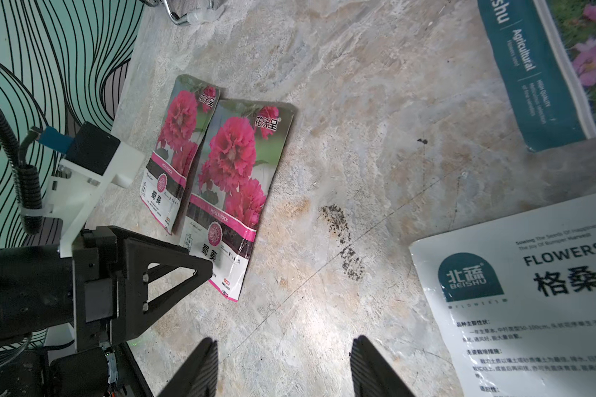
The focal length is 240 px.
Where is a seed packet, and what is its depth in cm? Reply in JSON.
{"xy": [194, 97], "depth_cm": 29.5}
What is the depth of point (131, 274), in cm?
17.2
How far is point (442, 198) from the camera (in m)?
0.146
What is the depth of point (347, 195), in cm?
17.8
